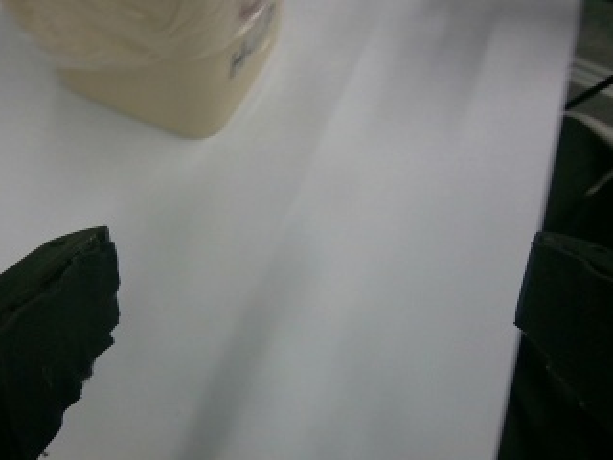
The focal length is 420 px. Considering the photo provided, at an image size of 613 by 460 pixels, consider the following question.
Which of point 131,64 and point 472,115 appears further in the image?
point 472,115

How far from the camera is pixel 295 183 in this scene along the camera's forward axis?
300mm

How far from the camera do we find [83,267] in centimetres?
7.5

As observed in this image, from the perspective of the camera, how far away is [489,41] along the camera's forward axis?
381mm

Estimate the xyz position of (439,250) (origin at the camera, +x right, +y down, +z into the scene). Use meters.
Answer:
(0.091, 0.014, 0.293)

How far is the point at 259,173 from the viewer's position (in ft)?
0.98

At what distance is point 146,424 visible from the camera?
0.745ft

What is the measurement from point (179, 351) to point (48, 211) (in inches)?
5.15

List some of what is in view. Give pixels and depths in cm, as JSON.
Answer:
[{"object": "bin", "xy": [161, 58], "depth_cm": 22.9}]

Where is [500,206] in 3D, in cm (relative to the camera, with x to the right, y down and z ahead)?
(14.2, -1.8, 31.4)

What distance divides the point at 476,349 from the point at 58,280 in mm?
259

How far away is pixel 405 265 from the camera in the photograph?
0.29m

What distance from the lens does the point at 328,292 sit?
271mm

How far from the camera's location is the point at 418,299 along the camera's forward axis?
27.7 centimetres

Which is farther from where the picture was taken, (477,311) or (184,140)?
(184,140)

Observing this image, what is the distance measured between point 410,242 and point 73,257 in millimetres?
247

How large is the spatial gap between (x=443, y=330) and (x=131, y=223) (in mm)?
216

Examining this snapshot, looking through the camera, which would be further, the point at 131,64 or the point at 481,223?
the point at 481,223
